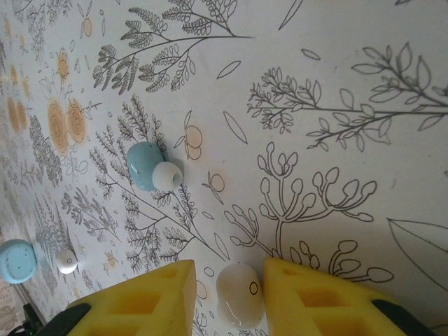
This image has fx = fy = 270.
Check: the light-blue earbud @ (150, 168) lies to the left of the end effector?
yep
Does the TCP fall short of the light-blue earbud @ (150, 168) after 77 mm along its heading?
nope
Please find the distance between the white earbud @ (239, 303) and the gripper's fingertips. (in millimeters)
Close to 10 mm.
